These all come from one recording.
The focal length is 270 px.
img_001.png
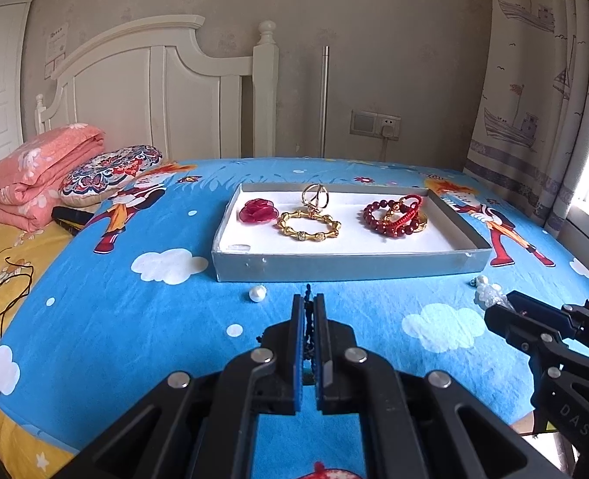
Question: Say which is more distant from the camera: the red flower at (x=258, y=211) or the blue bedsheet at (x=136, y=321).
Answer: the red flower

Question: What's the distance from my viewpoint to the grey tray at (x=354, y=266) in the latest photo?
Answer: around 9.3 inches

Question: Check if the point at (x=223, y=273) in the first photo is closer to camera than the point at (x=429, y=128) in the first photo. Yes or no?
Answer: yes

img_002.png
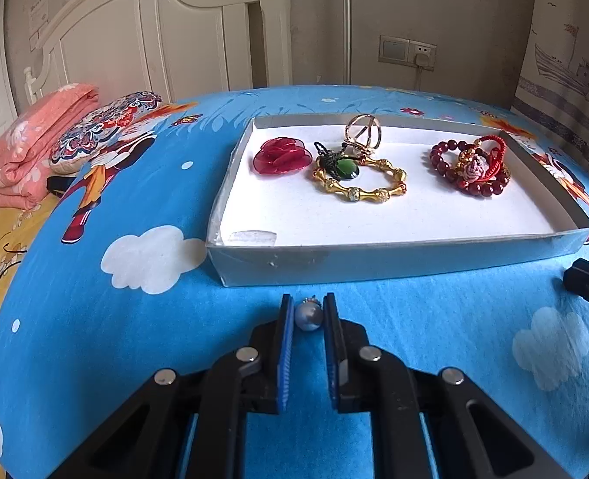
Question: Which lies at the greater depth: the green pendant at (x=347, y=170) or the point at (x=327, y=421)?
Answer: the green pendant at (x=347, y=170)

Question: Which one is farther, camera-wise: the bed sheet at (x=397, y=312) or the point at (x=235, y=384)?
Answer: the bed sheet at (x=397, y=312)

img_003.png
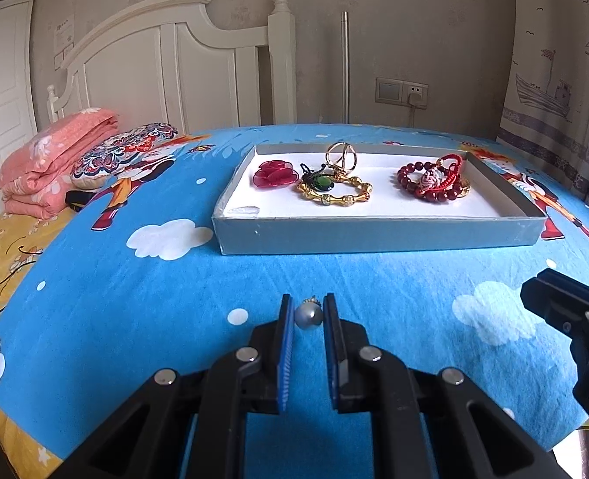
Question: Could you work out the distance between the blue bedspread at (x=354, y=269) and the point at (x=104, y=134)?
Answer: around 47.6 inches

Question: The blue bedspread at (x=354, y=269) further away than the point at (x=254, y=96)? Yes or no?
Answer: no

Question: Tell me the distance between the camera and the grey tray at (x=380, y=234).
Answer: around 7.1 inches

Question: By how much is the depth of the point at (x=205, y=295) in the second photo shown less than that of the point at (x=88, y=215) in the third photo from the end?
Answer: 16.4 inches

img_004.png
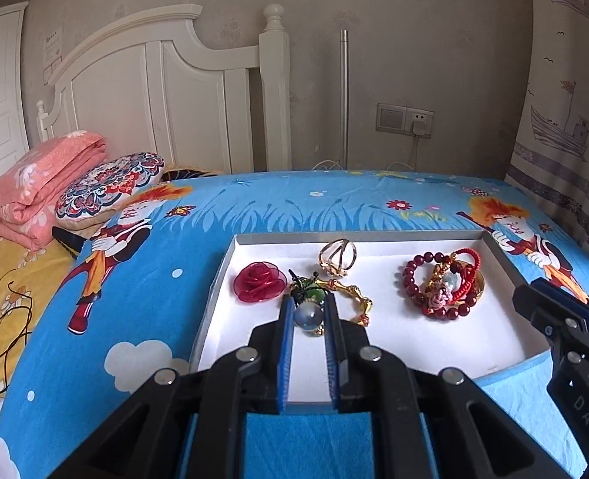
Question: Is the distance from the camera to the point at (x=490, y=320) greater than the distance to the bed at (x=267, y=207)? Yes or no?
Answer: no

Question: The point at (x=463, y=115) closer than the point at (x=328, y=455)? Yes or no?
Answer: no

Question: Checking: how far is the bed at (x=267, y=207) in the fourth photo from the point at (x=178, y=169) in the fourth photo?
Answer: around 24.3 inches

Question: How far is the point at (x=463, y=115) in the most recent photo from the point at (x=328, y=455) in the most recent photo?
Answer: around 34.3 inches

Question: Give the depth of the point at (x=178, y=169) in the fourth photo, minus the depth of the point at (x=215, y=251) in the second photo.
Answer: 28.3 inches

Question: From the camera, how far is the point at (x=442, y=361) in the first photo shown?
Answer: around 6.5 inches

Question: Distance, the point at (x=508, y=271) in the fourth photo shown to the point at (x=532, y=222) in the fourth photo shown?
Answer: around 9.3 inches

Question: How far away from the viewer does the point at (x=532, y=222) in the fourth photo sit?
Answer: around 13.2 inches

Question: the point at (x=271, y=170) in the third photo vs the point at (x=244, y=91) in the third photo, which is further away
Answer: the point at (x=244, y=91) in the third photo

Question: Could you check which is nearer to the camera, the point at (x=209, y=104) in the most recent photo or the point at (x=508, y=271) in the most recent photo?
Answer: the point at (x=508, y=271) in the most recent photo

